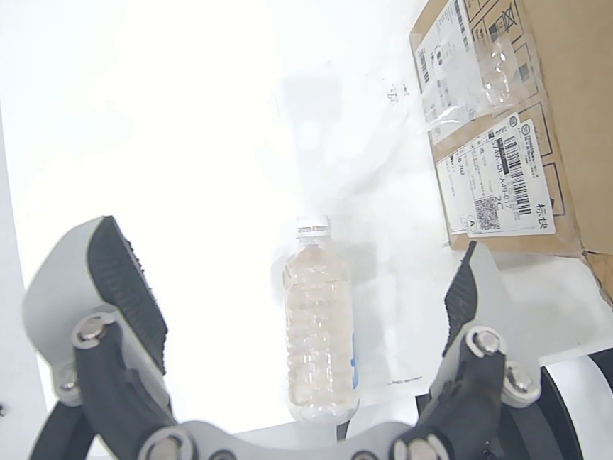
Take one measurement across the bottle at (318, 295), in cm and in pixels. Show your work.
Actual span ~ 17.5 cm
Edges: (315, 216), (324, 422)
Span in pixels = sqrt((324 - 315)**2 + (422 - 216)**2) = 206 px
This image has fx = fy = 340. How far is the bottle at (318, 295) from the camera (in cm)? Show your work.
Distance from the camera = focal length * actual span / span in pixels = 340 * 17.5 / 206 = 28.9 cm
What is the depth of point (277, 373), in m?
0.341
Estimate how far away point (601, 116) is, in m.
0.150
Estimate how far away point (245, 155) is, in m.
0.345
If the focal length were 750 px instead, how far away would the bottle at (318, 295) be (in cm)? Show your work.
Distance from the camera = focal length * actual span / span in pixels = 750 * 17.5 / 206 = 63.7 cm
